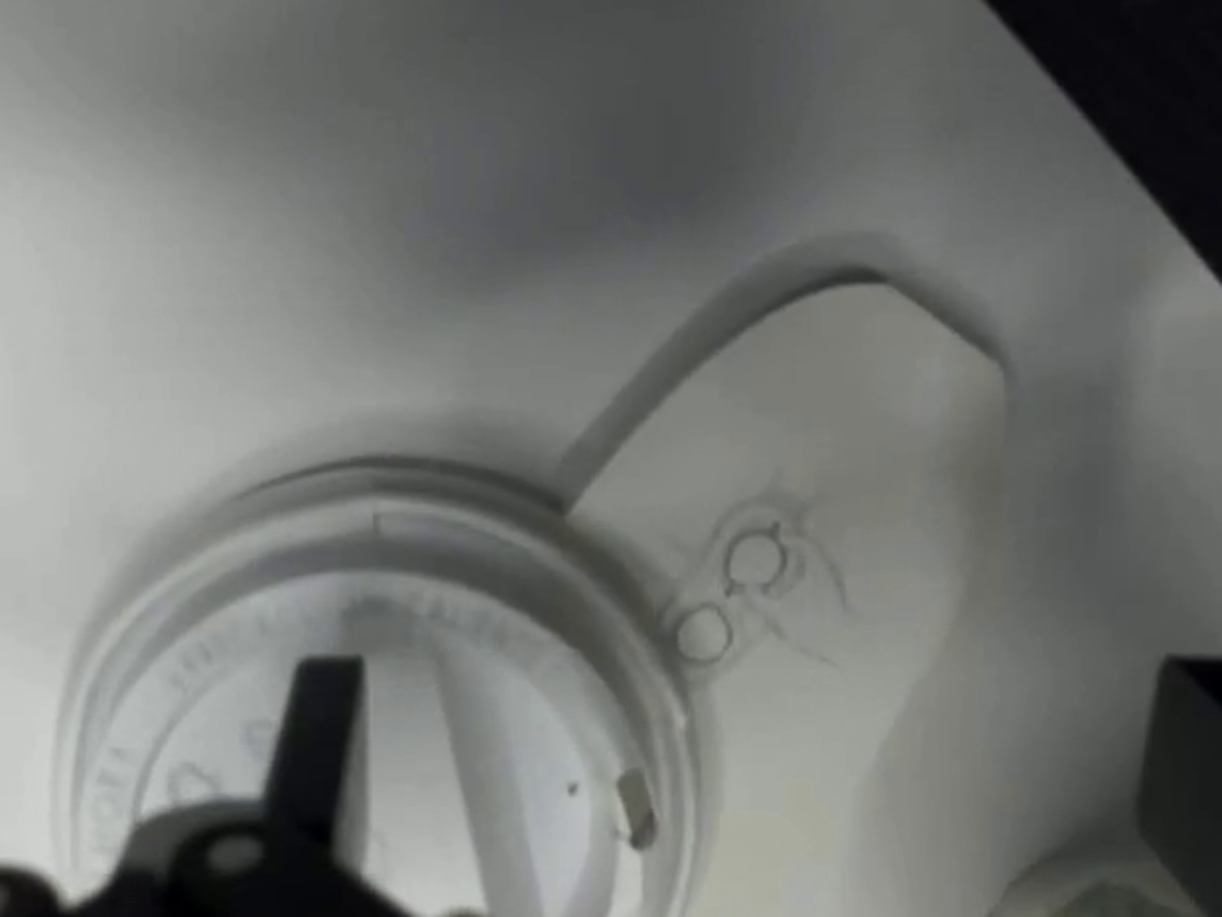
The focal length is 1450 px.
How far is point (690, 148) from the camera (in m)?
0.194
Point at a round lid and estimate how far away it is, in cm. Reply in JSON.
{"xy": [401, 564], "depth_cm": 19.9}
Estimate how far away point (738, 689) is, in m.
0.213
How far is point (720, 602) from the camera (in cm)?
20.9
